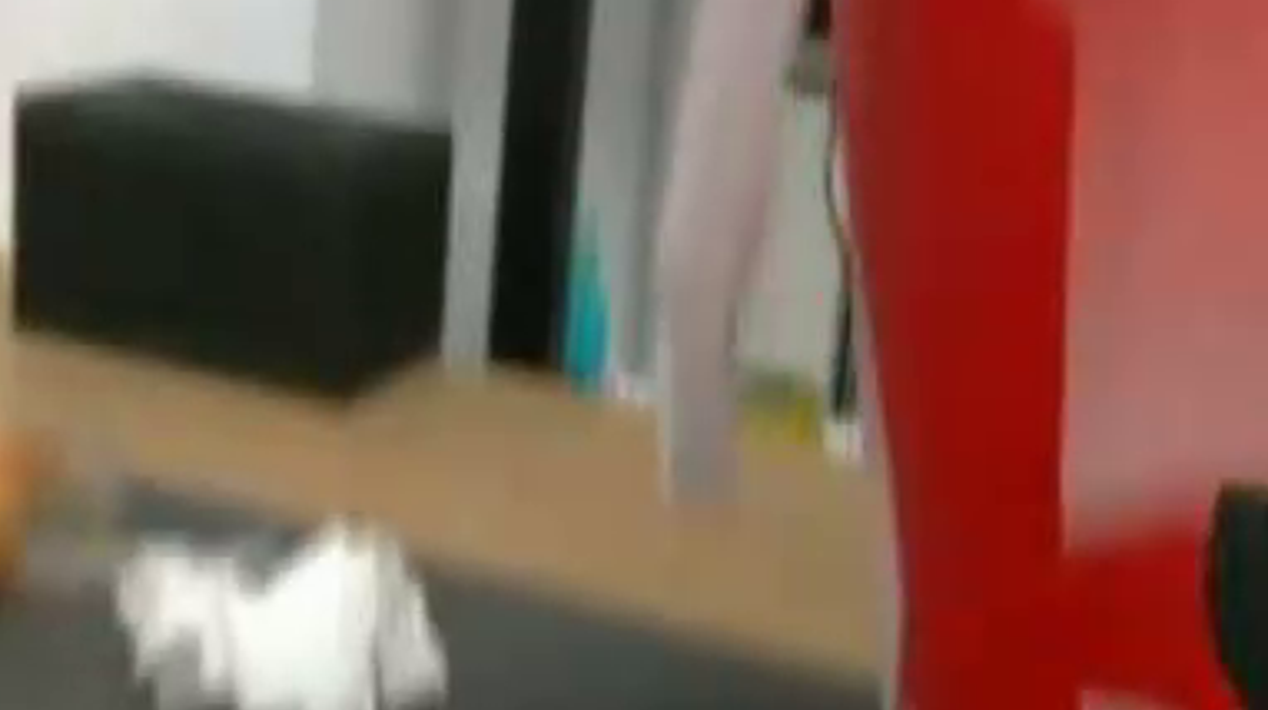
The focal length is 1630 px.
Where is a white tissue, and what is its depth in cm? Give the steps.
Location: (303, 651)
Endpoints: (133, 665), (437, 636)
Apparent size = √((437 - 133)² + (665 - 636)²) = 305 px
True size ≈ 10.4 cm
Depth = focal length × true size / apparent size = 1630 × 10.4 / 305 = 55.6 cm
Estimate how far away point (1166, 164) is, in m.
0.208
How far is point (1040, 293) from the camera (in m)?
0.227
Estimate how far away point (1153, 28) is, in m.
0.207
